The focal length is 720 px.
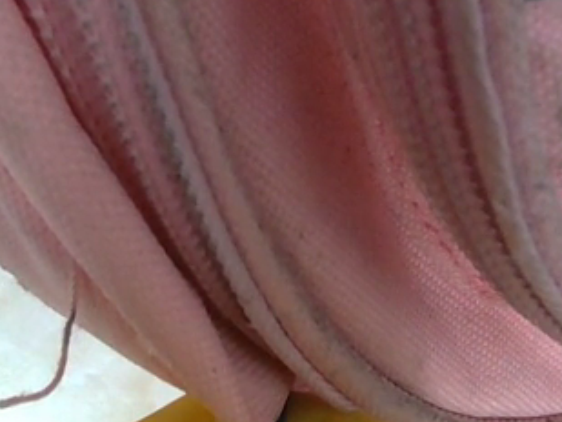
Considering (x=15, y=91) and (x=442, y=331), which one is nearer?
(x=15, y=91)

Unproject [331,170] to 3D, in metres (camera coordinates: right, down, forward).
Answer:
(0.005, -0.004, 0.070)

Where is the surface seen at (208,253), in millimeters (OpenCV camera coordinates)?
(-7, 4, 68)

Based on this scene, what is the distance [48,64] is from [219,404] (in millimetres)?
37

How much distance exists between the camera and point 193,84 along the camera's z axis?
6.1 cm

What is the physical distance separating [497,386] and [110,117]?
5.5cm

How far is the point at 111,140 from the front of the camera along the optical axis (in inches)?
2.47

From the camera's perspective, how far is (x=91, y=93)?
0.060 metres

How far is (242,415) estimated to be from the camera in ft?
0.241

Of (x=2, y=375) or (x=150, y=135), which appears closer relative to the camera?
(x=150, y=135)

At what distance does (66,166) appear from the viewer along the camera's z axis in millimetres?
62

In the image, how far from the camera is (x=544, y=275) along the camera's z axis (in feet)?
0.234

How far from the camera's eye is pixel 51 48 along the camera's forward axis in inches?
2.30

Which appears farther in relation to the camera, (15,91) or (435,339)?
(435,339)

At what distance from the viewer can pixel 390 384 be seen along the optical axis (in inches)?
3.18

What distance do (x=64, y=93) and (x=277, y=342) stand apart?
0.032 m
